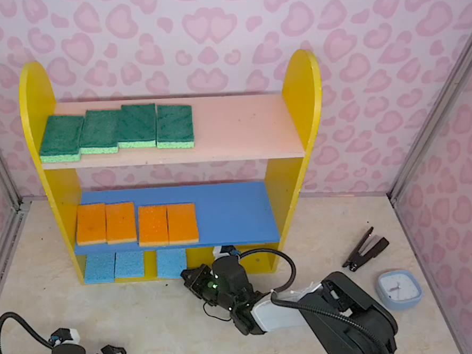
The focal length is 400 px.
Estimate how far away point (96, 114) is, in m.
0.788
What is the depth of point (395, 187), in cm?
122.9
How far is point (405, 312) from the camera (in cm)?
97.1
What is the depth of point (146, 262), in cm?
105.4
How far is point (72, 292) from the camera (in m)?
1.026
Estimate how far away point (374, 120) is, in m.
1.069
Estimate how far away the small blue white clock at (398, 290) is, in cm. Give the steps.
Edge pixels: (398, 270), (398, 310)
Real size: about 9.9 cm
Size in the image = 310 - 270 = 40 px
Distance = focal length * real size / size in the image = 400 * 9.9 / 40 = 99.0 cm
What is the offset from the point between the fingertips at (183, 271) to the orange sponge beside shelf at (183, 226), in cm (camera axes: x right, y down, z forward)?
0.0, -11.4, -5.1
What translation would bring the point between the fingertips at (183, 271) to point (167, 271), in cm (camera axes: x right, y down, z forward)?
-4.0, -0.2, -0.8
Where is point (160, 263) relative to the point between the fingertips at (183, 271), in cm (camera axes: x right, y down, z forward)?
-5.7, -2.1, -0.6
